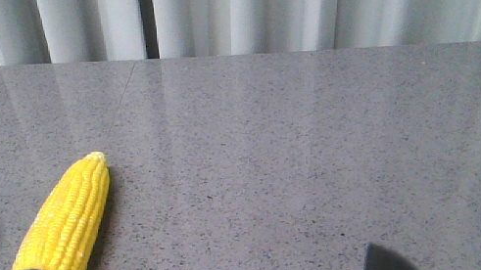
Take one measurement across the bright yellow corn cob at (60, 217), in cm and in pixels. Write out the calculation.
Physical span ~ 4.9 cm
Endpoints: (41, 208), (96, 236)
Apparent span = sqrt((96 - 41)**2 + (236 - 208)**2) = 62 px
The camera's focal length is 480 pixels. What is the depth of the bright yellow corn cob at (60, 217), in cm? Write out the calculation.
Depth = focal length * physical span / apparent span = 480 * 4.9 / 62 = 37.9 cm
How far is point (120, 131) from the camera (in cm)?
57.7
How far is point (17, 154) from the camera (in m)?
0.546
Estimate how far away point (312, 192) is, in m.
0.455
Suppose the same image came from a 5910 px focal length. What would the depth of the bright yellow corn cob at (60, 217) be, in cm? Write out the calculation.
Depth = focal length * physical span / apparent span = 5910 * 4.9 / 62 = 467.1 cm
